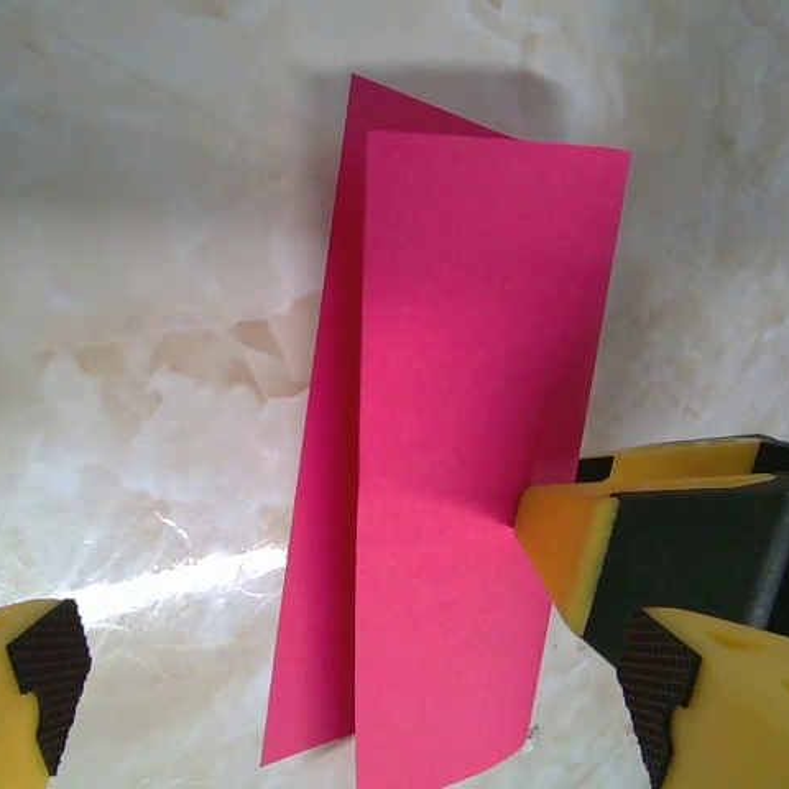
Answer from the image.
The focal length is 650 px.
- how far left-right is the paper seen at 475,237 relative to the hand
Report lengths in m.
- 0.030 m to the right
- Would the gripper still be short of the paper seen at 475,237 after advancing 0.2 m in the direction it points? (yes/no)
- No
